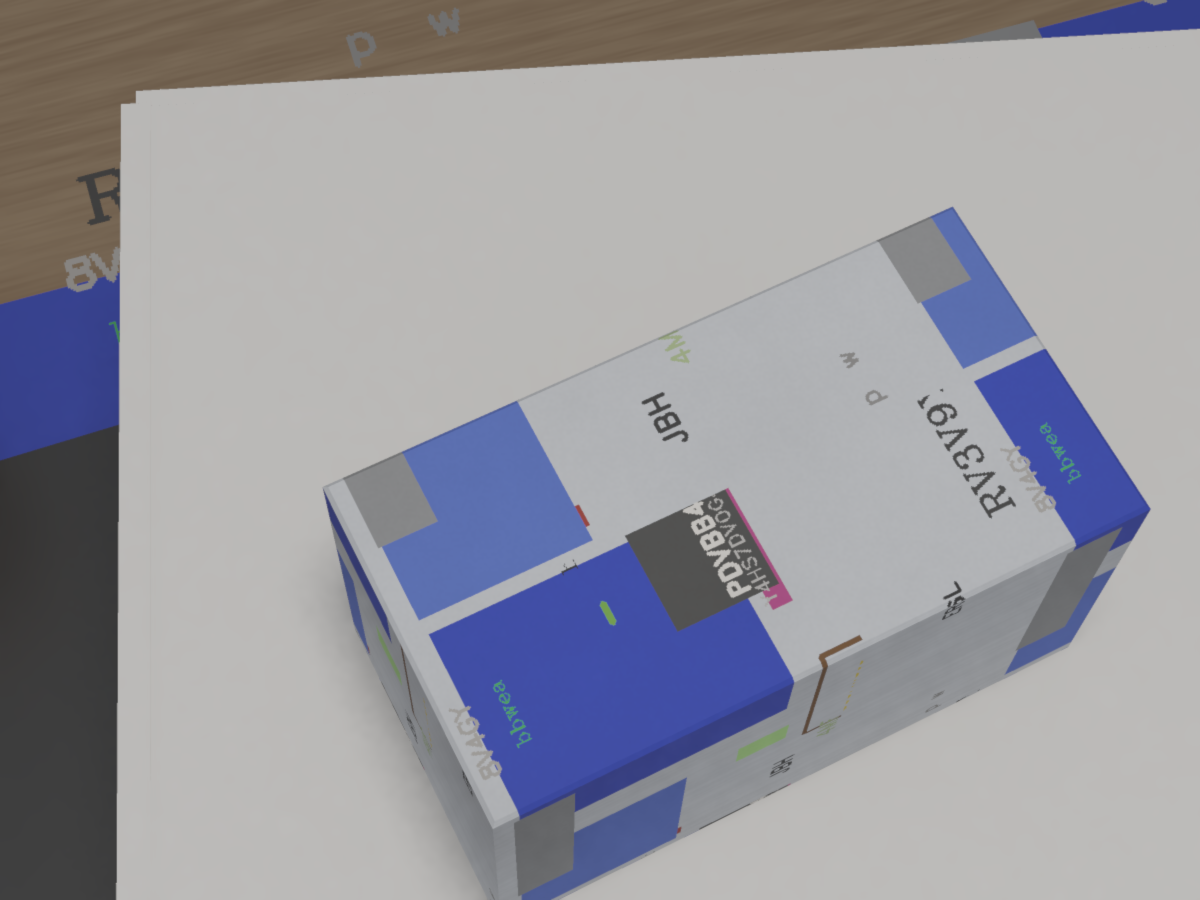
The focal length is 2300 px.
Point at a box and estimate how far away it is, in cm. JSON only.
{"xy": [729, 557], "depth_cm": 38.4}
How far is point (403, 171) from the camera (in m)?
0.496
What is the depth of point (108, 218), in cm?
68.9
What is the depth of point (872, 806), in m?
0.439
